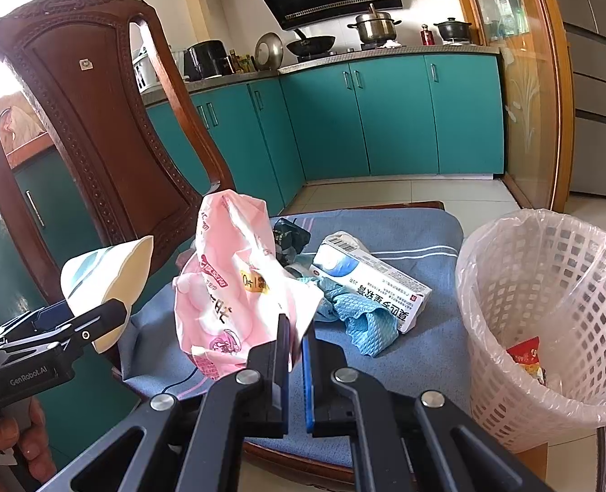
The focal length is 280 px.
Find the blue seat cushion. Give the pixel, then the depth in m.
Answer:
[415, 234], 0.373 m

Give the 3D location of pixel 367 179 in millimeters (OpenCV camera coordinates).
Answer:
(401, -414, 1670)

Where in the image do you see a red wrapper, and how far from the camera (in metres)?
[524,355], 0.284 metres

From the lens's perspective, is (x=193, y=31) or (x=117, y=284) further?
(x=193, y=31)

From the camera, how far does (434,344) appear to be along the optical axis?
0.743ft

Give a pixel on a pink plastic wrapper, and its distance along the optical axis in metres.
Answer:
(236,284), 0.147 metres

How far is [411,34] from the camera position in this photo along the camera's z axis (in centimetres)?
137.3

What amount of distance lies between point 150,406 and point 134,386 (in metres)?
0.267

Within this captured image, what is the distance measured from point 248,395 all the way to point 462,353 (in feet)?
0.711

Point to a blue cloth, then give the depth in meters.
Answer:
(360,318), 0.257 meters

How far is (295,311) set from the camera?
119 mm

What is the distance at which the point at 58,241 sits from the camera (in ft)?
1.507

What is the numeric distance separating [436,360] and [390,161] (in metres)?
1.514

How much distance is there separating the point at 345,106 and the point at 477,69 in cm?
80.7

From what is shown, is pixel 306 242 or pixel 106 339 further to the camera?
pixel 306 242

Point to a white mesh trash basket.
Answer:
(572, 318)

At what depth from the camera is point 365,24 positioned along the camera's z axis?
1.256m

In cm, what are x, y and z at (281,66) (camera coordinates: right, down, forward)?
(-14.0, -120.3, 158.2)

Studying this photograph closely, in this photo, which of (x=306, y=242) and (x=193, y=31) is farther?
(x=193, y=31)

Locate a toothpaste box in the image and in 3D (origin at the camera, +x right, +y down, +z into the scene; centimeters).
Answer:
(373, 284), at (7.0, 3.8, 26.8)

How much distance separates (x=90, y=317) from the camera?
12.9 centimetres

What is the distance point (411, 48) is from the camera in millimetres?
1102

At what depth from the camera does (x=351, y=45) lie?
1.495m
